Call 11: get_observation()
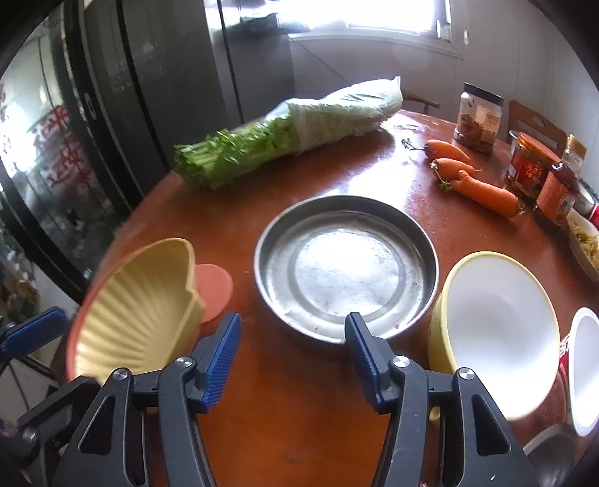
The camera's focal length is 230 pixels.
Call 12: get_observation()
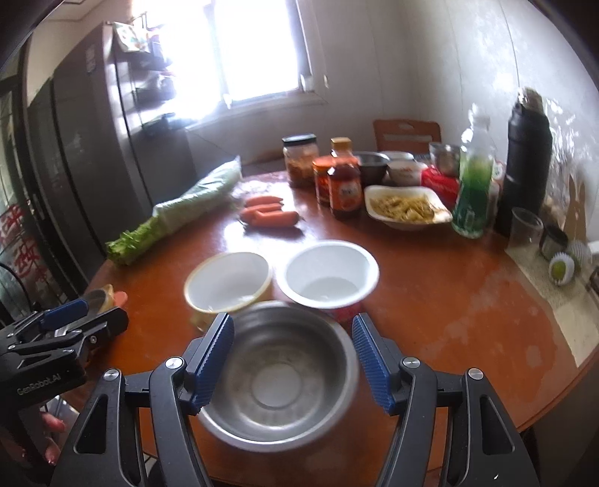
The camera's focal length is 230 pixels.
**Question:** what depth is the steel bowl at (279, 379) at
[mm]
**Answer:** Along the camera's viewing axis, the steel bowl at (279, 379) is 205 mm out.

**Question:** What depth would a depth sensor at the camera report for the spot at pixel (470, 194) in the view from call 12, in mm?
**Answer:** The range from the camera to the spot at pixel (470, 194) in the view from call 12 is 298 mm.

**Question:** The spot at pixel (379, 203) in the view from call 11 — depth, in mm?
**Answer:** The depth of the spot at pixel (379, 203) in the view from call 11 is 199 mm.

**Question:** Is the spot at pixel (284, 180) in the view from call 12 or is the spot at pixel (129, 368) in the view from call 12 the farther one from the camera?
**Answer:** Of the spot at pixel (284, 180) in the view from call 12 and the spot at pixel (129, 368) in the view from call 12, the one with the larger depth is the spot at pixel (284, 180) in the view from call 12.

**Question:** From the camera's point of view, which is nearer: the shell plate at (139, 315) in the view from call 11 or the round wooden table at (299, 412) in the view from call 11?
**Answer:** In the depth comparison of the shell plate at (139, 315) in the view from call 11 and the round wooden table at (299, 412) in the view from call 11, the closer one is the round wooden table.

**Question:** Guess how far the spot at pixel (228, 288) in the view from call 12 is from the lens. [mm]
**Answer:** The range from the camera to the spot at pixel (228, 288) in the view from call 12 is 311 mm.

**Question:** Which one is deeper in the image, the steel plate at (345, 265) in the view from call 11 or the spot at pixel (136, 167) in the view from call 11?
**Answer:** Comparing how far the spot at pixel (136, 167) in the view from call 11 and the steel plate at (345, 265) in the view from call 11 are from the camera, the farther is the spot at pixel (136, 167) in the view from call 11.

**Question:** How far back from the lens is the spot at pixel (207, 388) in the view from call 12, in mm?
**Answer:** The distance between the lens and the spot at pixel (207, 388) in the view from call 12 is 73 mm.

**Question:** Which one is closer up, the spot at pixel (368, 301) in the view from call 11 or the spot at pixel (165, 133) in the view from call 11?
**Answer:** Comparing how far the spot at pixel (368, 301) in the view from call 11 and the spot at pixel (165, 133) in the view from call 11 are from the camera, the nearer is the spot at pixel (368, 301) in the view from call 11.

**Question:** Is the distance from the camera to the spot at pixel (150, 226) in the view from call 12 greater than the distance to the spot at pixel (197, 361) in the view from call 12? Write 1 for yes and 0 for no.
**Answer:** 1

